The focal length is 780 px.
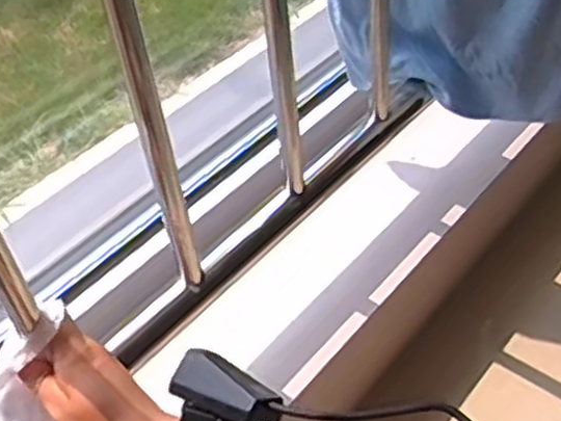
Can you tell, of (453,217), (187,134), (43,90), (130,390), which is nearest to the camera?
(130,390)

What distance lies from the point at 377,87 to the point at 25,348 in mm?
400

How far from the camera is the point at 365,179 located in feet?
2.951

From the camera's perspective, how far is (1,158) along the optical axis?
2236mm

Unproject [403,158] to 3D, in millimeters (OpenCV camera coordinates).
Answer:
(143, -60, 889)

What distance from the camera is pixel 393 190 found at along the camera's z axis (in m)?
0.875

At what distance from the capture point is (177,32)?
8.383 feet

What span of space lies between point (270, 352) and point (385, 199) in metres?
0.229

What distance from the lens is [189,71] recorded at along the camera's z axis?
2556 millimetres

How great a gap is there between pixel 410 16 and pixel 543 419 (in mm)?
457

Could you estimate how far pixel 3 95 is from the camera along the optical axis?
2551mm

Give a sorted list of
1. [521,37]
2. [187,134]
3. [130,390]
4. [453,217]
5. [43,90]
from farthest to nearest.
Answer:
1. [43,90]
2. [187,134]
3. [453,217]
4. [521,37]
5. [130,390]

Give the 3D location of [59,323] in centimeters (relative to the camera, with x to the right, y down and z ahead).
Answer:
(-14.5, 7.4, 53.6)

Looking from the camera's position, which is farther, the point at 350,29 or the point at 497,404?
the point at 497,404

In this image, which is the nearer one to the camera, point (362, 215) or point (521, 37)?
point (521, 37)

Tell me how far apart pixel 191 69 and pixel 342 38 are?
182.9 centimetres

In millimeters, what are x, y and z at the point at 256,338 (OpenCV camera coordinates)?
(-26, 143, 903)

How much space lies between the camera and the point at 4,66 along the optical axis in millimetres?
2761

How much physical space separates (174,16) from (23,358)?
2.155 m

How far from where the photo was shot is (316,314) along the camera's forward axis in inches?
29.99

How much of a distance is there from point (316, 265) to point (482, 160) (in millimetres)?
229

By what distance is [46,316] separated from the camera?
0.525 m

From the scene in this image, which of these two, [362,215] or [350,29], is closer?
[350,29]
